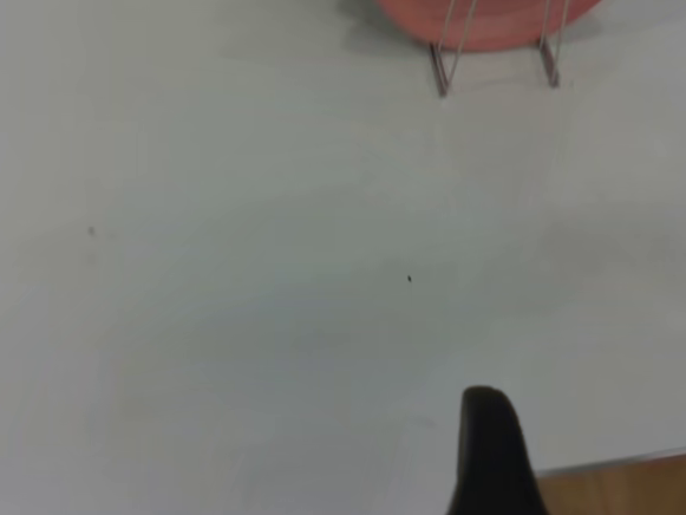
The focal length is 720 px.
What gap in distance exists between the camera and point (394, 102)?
1.783ft

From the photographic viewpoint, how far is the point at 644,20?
575mm

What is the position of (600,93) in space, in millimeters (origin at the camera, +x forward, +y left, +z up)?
(543, -192, 122)

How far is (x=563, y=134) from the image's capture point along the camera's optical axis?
52.7 centimetres

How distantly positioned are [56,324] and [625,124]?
416mm

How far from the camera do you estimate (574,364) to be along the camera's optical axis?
0.444 meters

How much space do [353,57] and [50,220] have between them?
0.253m

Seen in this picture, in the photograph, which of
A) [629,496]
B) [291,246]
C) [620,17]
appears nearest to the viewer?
[629,496]

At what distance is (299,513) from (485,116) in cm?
30.9

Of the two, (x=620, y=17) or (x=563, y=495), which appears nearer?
(x=563, y=495)

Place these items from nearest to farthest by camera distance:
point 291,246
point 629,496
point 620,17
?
point 629,496
point 291,246
point 620,17

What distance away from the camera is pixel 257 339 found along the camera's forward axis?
45.7 cm

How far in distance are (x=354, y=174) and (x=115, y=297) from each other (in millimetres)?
182

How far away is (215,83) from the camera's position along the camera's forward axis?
0.555 meters

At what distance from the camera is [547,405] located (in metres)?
0.432

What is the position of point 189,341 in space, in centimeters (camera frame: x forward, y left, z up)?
(45.7, 9.7, -5.3)

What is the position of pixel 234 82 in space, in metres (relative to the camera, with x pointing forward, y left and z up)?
(0.556, 0.082, 0.133)

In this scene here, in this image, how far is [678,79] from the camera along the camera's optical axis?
1.795 ft

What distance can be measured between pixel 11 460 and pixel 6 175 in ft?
0.668

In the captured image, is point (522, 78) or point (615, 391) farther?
point (522, 78)

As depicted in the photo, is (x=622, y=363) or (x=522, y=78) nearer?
(x=622, y=363)

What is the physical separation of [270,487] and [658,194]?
32.5cm

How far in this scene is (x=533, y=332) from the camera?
455 millimetres
